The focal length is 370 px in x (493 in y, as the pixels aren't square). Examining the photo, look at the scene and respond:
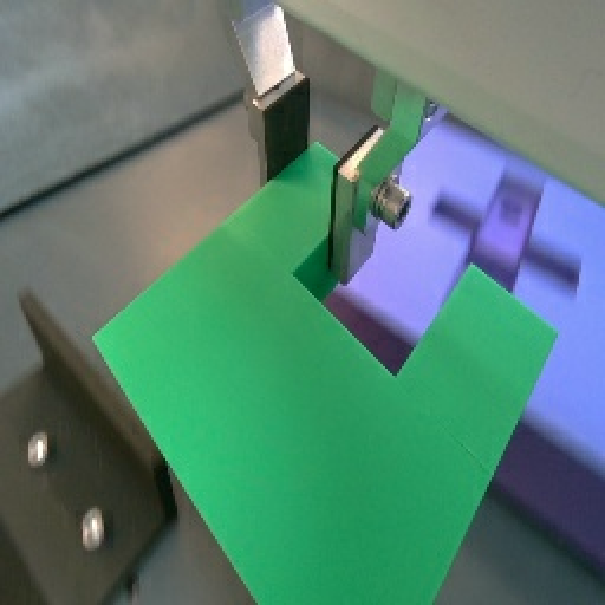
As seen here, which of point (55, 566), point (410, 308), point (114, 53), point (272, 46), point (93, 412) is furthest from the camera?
point (114, 53)

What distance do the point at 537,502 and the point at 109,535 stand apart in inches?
8.85

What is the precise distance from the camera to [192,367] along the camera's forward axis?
10.8 centimetres

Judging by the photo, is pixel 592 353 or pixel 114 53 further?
pixel 114 53

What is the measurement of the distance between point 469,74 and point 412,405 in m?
0.07

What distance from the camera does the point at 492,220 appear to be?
0.936ft

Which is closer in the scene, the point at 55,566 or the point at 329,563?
the point at 329,563

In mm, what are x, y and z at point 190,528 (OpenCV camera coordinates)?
(-55, 89, 191)

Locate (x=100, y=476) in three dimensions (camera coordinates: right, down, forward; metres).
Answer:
(-0.105, 0.070, 0.196)

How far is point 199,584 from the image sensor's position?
177mm

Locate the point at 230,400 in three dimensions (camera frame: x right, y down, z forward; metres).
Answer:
(-0.018, 0.021, 0.103)

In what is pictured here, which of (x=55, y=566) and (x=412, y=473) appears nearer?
(x=412, y=473)

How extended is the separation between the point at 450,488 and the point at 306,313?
2.11 inches

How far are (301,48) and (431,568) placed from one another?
535 millimetres

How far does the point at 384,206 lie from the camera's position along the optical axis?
111mm

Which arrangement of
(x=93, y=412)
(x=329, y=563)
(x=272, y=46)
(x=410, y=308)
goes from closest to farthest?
(x=329, y=563), (x=272, y=46), (x=93, y=412), (x=410, y=308)

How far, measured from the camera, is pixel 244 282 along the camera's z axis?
12.1 centimetres

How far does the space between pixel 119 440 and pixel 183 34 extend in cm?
41.1

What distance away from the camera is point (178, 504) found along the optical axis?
0.20 m

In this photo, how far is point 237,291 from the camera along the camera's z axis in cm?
11.9

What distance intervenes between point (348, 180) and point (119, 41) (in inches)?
15.92

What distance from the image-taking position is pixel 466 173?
1.052ft

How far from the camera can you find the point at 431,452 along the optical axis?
9.7 cm
